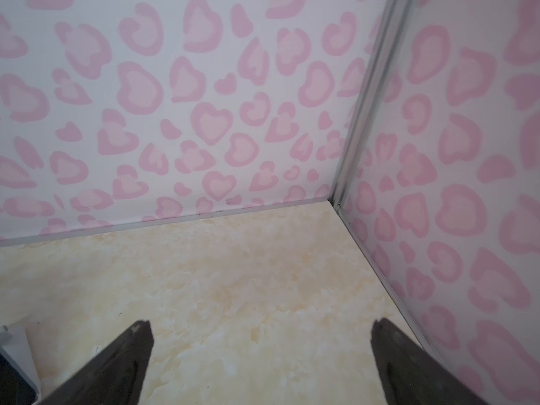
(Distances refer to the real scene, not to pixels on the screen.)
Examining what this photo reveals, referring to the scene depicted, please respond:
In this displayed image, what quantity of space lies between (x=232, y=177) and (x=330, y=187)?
9.92 inches

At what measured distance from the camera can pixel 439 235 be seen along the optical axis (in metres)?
0.362

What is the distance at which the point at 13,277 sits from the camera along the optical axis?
365 mm

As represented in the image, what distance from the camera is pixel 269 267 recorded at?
42.4cm

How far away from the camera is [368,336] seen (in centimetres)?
35.2

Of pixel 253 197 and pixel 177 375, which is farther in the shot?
pixel 253 197

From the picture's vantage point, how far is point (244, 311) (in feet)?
1.188

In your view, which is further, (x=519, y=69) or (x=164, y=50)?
(x=164, y=50)

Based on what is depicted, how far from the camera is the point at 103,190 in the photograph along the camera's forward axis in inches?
16.96

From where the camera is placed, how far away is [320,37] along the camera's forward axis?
14.60 inches

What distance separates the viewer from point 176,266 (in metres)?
0.409

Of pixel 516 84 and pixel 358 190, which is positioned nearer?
pixel 516 84

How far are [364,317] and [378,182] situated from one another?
0.792 ft

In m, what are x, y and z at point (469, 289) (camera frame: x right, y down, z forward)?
(0.278, 0.114, 0.330)

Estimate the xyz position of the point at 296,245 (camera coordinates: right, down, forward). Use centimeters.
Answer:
(5.3, 8.3, 46.5)

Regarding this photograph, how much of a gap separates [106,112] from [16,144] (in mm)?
151

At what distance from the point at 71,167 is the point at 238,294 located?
1.195ft

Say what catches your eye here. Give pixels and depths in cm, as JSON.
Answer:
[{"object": "white stand", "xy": [14, 347], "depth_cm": 29.0}]
